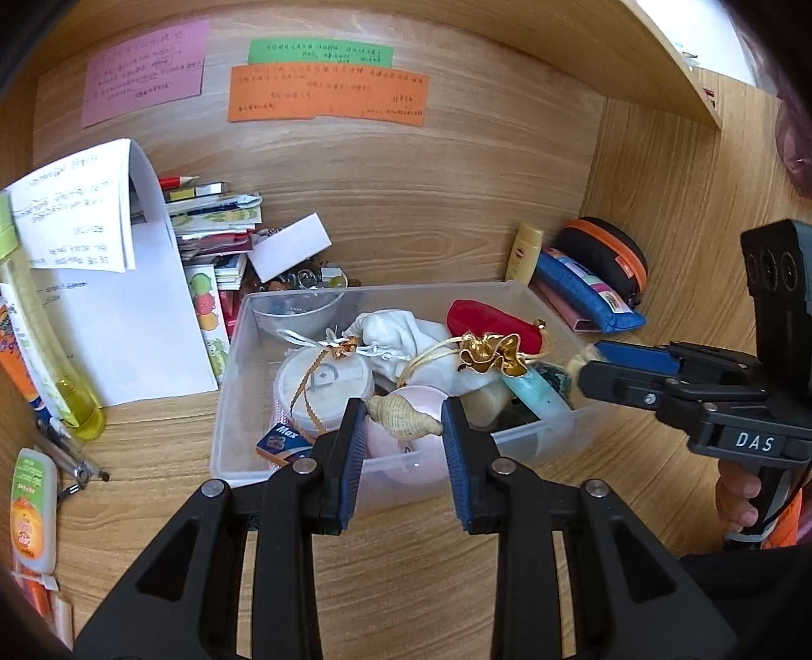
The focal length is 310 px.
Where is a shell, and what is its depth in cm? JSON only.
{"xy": [393, 411], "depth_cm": 12.0}
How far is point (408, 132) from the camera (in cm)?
29.5
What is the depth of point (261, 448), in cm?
16.6
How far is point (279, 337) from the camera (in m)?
0.26
